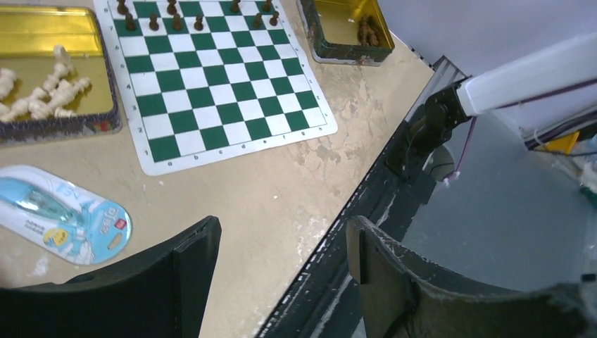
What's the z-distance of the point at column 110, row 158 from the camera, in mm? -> About 406 millimeters.
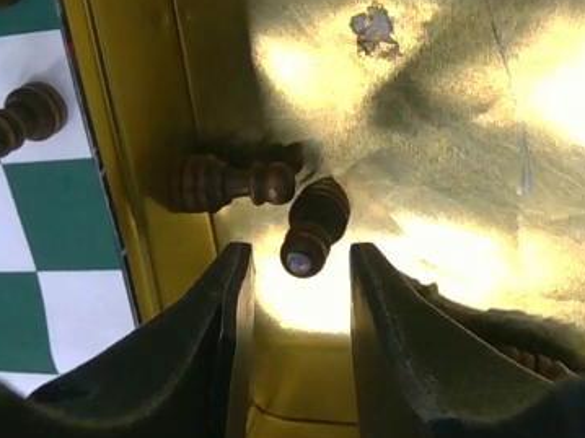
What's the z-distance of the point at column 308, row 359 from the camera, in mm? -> About 216 millimeters.
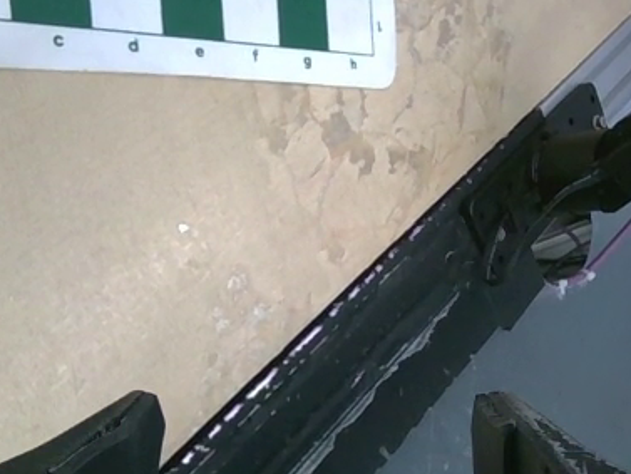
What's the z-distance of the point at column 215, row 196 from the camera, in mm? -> About 405 millimeters.
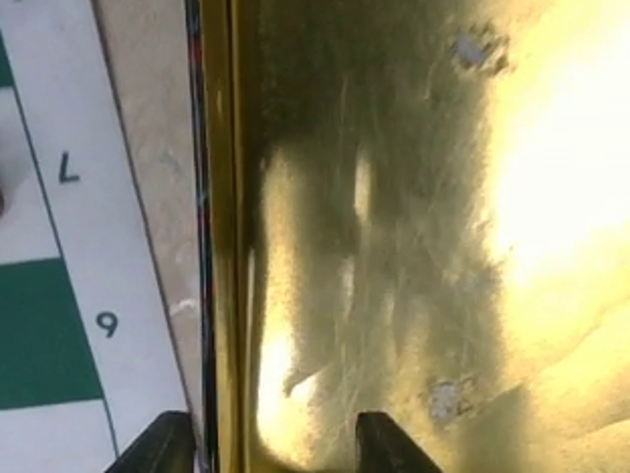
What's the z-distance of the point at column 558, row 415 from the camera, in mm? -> About 200 millimeters.
